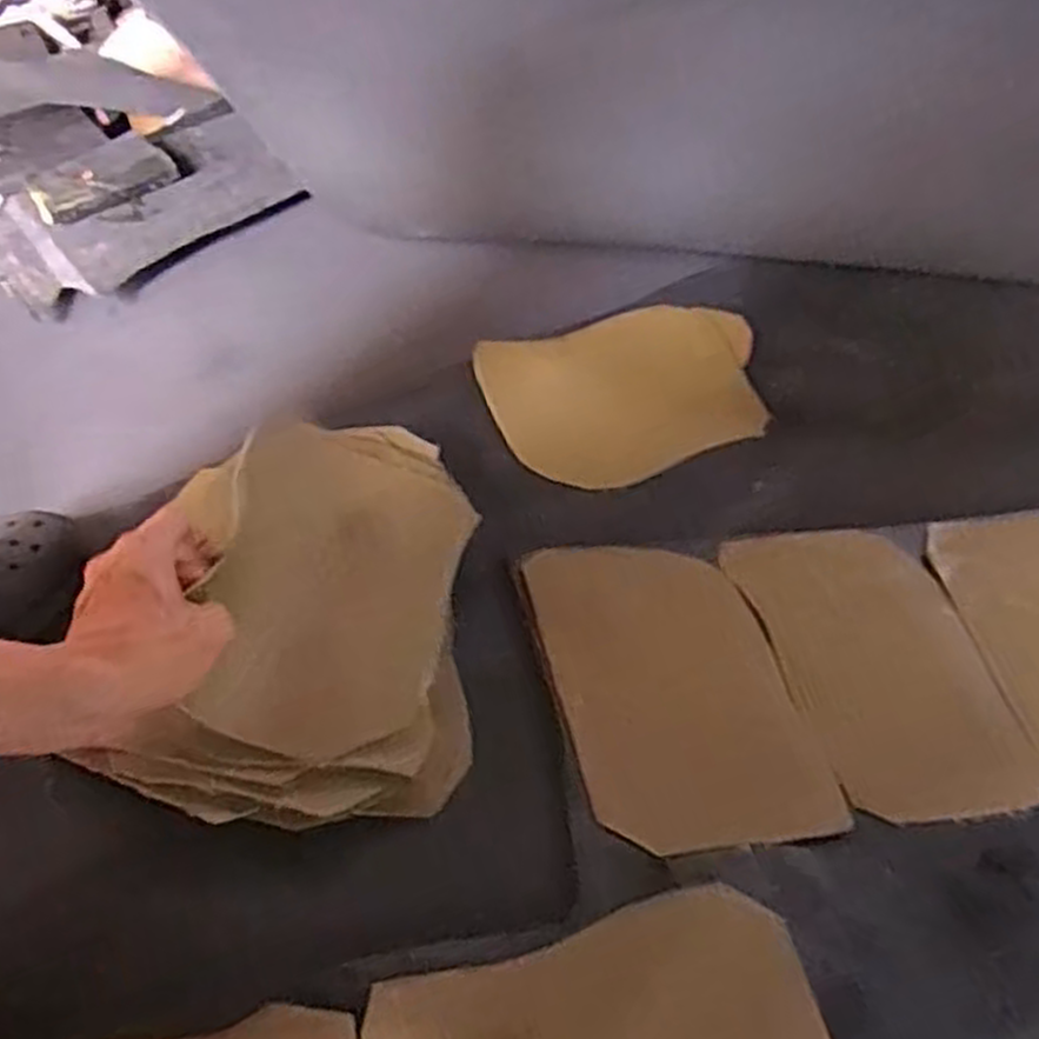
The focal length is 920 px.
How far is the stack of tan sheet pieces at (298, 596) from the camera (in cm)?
60.7
